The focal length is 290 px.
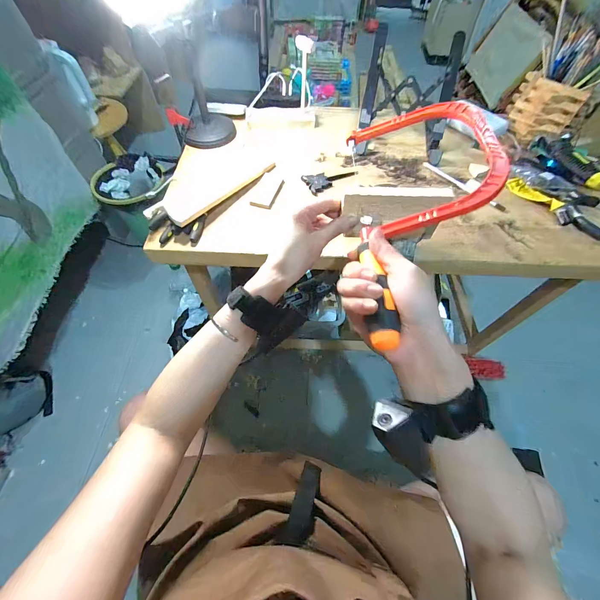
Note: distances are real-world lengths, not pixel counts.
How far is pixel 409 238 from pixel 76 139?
1.153 m

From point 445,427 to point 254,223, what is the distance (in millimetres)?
392

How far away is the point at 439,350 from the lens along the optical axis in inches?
9.04

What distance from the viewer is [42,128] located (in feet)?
2.687

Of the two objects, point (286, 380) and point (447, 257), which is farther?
point (286, 380)

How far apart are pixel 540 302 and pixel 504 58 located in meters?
1.508

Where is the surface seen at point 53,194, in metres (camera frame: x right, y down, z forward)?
(-0.734, -0.315, 0.861)

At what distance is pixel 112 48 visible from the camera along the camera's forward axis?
1.232 metres

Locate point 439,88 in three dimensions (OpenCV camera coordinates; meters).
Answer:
(0.264, -0.401, 0.547)

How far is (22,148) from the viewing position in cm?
76.3

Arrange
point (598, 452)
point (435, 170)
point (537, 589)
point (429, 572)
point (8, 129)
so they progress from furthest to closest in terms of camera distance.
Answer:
point (598, 452) → point (8, 129) → point (435, 170) → point (429, 572) → point (537, 589)

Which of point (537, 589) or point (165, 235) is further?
point (165, 235)

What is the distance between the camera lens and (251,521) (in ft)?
1.472

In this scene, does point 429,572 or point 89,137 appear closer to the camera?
point 429,572

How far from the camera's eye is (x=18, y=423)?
827 mm

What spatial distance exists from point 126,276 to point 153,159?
469 millimetres

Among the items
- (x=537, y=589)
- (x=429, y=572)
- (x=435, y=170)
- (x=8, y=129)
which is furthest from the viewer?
(x=8, y=129)

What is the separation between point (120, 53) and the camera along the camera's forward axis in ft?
4.153

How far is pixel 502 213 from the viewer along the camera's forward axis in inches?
18.98

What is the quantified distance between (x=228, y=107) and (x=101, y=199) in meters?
0.734

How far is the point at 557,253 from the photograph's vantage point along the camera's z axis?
431 millimetres

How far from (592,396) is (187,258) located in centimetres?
143.6

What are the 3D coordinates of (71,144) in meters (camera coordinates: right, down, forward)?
(-0.730, -0.496, 0.922)
